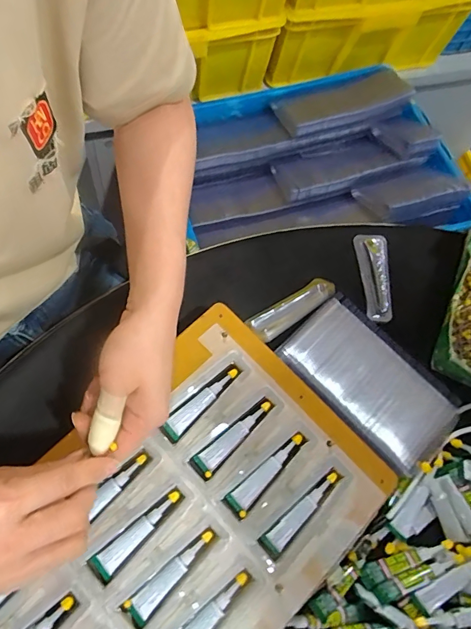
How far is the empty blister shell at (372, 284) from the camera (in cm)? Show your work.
Endpoints: (369, 234), (376, 323)
Actual size ≈ 9.8 cm
Size in pixels = √((376 - 369)² + (323 - 234)²) = 89 px
Focal length ≈ 400 px
Distance from the camera = focal length × actual size / size in pixels = 400 × 9.8 / 89 = 44.0 cm
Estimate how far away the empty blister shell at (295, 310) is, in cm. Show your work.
Endpoints: (255, 333), (334, 284)
Actual size ≈ 9.9 cm
Size in pixels = √((334 - 255)² + (333 - 284)²) = 93 px
Distance from the camera = focal length × actual size / size in pixels = 400 × 9.9 / 93 = 42.6 cm
